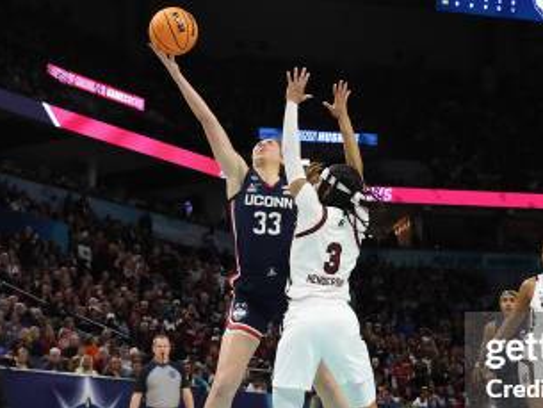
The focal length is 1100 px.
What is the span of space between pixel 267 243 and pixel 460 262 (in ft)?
124

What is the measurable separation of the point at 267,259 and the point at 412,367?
73.6 feet

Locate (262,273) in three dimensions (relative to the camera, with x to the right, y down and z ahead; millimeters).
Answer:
(-63, 501, 7939)

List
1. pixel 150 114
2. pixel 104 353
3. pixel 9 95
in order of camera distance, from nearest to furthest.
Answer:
pixel 104 353 → pixel 9 95 → pixel 150 114

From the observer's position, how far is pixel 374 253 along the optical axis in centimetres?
4342

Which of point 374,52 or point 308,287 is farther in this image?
point 374,52

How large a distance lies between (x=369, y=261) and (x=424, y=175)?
5.38m

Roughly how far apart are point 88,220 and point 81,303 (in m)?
7.25

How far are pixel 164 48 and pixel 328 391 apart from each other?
2.78 metres

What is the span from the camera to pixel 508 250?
149 feet

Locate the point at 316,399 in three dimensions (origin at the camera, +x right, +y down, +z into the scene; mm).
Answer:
(886, 3918, 21865)

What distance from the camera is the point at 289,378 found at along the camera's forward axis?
6654 millimetres

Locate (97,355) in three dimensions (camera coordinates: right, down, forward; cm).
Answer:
(-302, 263, 1931)

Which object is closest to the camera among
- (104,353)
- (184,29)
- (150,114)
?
(184,29)

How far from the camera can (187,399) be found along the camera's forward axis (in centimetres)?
1321

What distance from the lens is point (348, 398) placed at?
6.93m

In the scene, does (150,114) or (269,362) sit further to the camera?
(150,114)

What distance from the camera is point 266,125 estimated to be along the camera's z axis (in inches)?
1721

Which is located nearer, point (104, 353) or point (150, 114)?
point (104, 353)

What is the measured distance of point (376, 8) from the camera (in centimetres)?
5033

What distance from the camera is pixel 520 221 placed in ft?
161

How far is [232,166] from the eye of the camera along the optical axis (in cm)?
783

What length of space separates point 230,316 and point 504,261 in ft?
127
